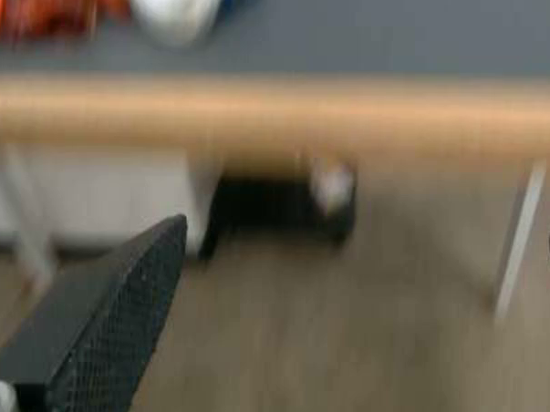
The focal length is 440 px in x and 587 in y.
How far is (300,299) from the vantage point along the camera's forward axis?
44.96 inches

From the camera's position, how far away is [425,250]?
1210 millimetres

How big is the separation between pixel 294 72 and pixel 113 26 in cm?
17.1

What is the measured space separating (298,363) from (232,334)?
0.580 ft

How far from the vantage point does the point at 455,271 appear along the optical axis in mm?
1150

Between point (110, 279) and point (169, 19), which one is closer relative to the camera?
point (110, 279)

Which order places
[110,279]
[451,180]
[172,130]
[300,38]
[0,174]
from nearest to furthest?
[110,279], [172,130], [300,38], [0,174], [451,180]

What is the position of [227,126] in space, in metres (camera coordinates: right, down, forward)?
(-0.026, -0.034, 0.255)

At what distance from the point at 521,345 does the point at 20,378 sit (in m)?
1.124

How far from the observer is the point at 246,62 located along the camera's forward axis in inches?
12.01

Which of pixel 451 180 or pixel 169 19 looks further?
pixel 451 180

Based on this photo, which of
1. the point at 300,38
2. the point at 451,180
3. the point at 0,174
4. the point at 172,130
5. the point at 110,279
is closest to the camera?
the point at 110,279

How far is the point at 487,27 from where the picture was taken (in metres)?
0.303

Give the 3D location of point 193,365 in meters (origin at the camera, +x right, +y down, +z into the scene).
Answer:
(-0.185, 0.278, 1.054)

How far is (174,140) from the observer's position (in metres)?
0.265

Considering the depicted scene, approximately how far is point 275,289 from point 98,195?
49.4 cm

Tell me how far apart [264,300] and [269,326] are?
0.232 ft

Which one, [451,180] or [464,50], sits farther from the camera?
[451,180]

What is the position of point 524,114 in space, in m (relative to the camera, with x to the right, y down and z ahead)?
(0.135, -0.037, 0.225)

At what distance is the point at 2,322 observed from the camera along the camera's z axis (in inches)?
47.66

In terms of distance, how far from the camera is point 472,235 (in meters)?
1.228

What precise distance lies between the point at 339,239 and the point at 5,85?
102.2cm

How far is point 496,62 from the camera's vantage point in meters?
0.266
